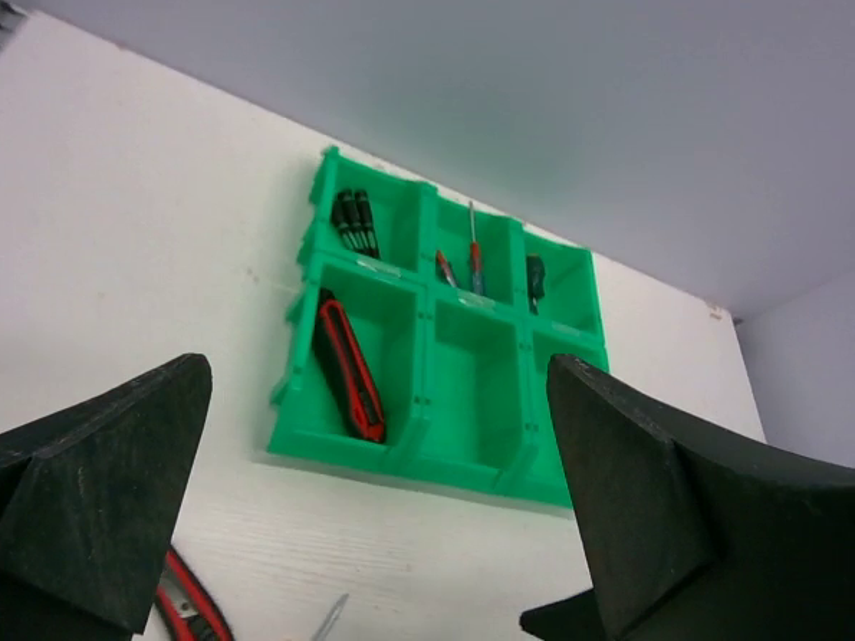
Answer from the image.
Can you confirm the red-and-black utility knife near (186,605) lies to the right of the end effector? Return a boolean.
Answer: False
